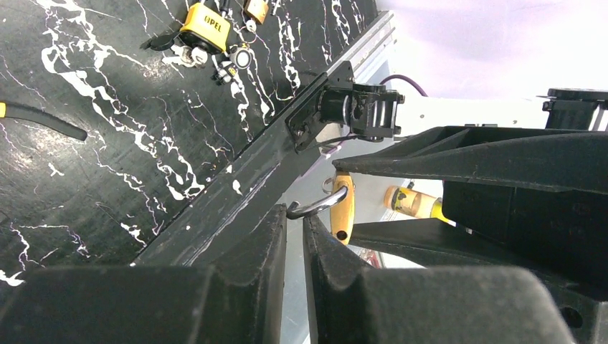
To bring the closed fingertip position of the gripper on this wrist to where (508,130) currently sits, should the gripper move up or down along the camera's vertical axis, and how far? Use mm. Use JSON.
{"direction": "up", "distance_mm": 40}

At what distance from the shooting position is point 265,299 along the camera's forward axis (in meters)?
0.069

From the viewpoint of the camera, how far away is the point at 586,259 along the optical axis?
0.406ft

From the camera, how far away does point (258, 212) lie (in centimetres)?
50.4

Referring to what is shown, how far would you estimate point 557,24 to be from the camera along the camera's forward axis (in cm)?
51.2

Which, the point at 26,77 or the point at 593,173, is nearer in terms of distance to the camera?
the point at 593,173

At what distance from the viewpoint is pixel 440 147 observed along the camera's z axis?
0.167m

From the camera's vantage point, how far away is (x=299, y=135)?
0.527m

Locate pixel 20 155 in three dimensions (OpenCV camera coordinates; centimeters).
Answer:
(-23.9, -1.7, 26.3)

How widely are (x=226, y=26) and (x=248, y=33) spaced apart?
0.061m

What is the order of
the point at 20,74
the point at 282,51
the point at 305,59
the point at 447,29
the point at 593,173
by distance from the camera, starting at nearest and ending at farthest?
1. the point at 593,173
2. the point at 20,74
3. the point at 282,51
4. the point at 305,59
5. the point at 447,29

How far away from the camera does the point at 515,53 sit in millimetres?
578

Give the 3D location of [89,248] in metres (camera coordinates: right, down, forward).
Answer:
(-0.219, 0.077, 0.323)

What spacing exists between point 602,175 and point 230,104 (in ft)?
1.241

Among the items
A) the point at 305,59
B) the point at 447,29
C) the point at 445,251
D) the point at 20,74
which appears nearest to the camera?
the point at 445,251

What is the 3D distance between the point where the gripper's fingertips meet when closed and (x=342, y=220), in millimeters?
28

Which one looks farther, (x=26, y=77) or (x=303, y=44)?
(x=303, y=44)

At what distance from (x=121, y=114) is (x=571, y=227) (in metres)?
0.361

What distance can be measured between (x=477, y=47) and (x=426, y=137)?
1.836 ft

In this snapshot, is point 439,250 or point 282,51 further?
point 282,51

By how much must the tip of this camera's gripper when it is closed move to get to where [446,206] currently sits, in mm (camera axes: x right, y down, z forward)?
(97, 2, 48)

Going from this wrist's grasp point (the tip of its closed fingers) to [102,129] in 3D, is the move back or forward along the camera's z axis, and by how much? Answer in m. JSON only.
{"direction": "forward", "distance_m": 0.156}

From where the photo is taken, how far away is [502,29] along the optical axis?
0.564 m

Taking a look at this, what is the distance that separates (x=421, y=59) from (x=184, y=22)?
55.6 cm

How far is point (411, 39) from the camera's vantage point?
68.5cm

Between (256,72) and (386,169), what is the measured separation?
12.93 inches

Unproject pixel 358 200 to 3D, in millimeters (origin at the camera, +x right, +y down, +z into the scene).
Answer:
(149, 62, 767)
